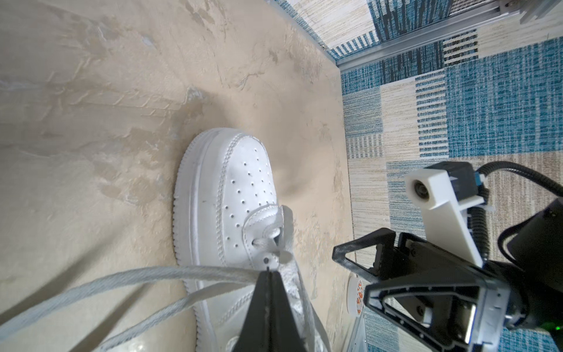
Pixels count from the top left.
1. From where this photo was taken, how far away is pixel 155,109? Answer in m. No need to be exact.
~0.15 m.
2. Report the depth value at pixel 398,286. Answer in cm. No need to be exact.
~15 cm.
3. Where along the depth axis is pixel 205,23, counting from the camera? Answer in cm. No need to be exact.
~19 cm.
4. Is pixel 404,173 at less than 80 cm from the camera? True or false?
True.
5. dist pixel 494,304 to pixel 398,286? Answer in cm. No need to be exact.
~7 cm.
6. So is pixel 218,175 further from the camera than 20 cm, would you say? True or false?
False.
